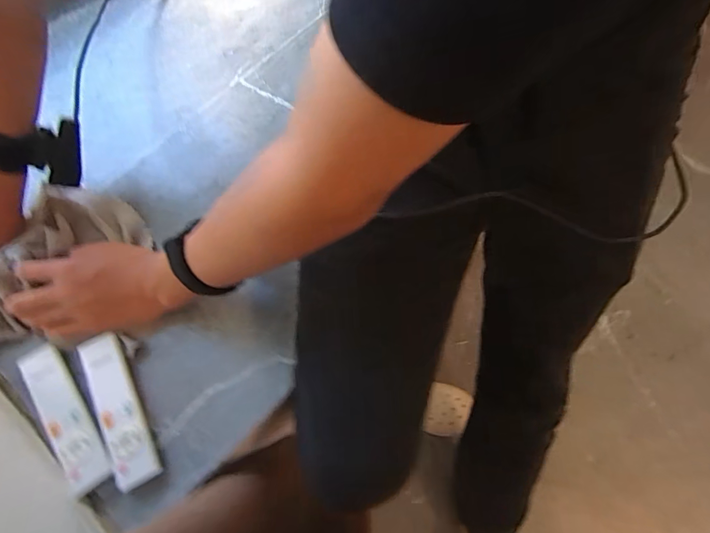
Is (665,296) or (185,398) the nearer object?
(185,398)

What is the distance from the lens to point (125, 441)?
0.34 metres

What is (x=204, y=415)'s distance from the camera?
36.3 centimetres

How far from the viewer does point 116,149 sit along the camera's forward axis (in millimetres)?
459

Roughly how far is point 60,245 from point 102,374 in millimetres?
150

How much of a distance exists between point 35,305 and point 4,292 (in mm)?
41

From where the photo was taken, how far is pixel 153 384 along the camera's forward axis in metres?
0.37

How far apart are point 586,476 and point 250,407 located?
2.887 feet

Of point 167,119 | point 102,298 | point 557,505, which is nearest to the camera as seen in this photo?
point 102,298

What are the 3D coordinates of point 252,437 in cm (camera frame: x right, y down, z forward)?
(-9.6, 15.8, 35.7)

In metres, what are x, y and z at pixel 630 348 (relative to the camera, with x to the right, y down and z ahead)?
(0.664, 0.199, 0.966)

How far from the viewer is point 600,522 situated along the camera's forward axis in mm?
861

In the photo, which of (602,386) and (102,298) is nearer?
(102,298)

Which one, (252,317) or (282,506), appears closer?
(282,506)

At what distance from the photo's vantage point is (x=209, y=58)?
505mm

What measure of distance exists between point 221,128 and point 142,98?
11.9cm

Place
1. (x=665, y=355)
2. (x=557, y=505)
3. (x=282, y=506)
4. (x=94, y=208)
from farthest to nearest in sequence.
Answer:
(x=665, y=355)
(x=557, y=505)
(x=94, y=208)
(x=282, y=506)

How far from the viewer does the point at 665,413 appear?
3.048ft

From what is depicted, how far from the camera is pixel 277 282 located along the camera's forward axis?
1.293 feet

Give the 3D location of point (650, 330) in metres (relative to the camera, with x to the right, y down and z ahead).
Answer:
(0.720, 0.158, 0.979)

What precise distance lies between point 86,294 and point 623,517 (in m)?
1.11

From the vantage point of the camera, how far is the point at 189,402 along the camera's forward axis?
0.37 meters

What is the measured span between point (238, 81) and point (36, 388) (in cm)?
40.5
